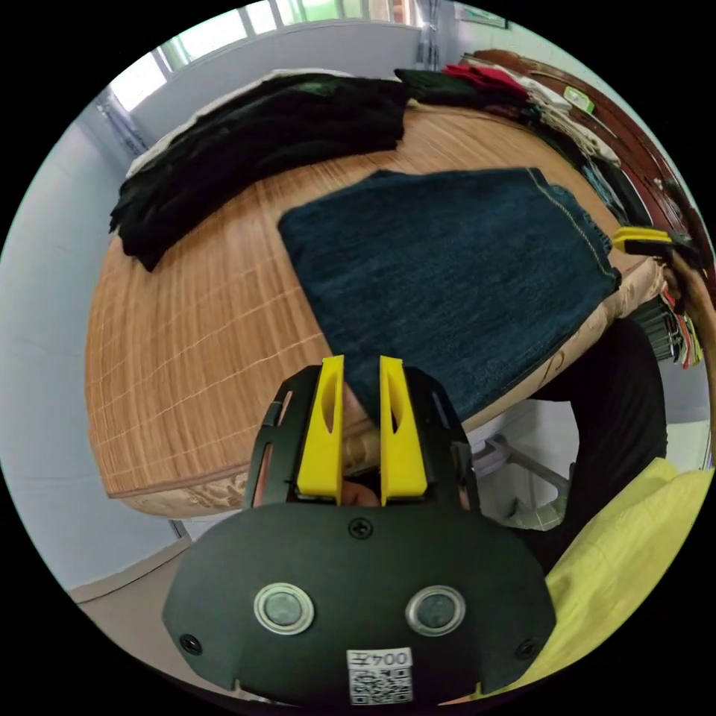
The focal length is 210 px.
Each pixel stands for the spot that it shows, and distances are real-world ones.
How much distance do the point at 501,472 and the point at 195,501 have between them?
3.412ft

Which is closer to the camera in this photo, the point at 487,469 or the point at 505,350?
the point at 505,350

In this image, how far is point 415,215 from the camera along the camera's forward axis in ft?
0.86

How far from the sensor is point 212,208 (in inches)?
13.09

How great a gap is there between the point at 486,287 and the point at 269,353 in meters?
0.30

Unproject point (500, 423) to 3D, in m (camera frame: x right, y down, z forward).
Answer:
(0.651, 0.270, 0.832)

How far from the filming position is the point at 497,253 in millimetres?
246

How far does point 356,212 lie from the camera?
25.1 centimetres

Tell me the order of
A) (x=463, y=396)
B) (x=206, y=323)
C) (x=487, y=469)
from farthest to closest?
(x=487, y=469), (x=206, y=323), (x=463, y=396)

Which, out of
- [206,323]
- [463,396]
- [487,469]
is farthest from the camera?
[487,469]

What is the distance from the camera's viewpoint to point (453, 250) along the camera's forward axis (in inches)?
10.07

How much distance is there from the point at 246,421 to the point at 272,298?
173 mm

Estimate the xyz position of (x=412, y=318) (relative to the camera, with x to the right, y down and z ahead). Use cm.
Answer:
(6.3, -5.4, 24.1)

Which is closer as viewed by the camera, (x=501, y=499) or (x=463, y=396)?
(x=463, y=396)

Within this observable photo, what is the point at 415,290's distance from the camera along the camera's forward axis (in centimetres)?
24.9

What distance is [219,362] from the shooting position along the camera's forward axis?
26.5 cm

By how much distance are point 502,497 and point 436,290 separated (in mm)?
1026

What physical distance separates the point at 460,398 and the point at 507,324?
123 millimetres

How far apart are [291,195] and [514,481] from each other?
126.5 centimetres

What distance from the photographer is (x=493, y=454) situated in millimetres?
671

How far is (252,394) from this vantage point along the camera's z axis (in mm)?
254

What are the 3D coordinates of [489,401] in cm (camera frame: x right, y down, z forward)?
(14.5, 4.1, 20.7)

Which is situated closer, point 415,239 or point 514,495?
point 415,239
